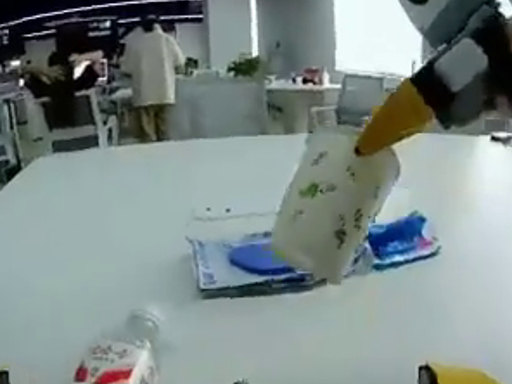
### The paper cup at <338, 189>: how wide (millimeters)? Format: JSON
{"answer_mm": 52}

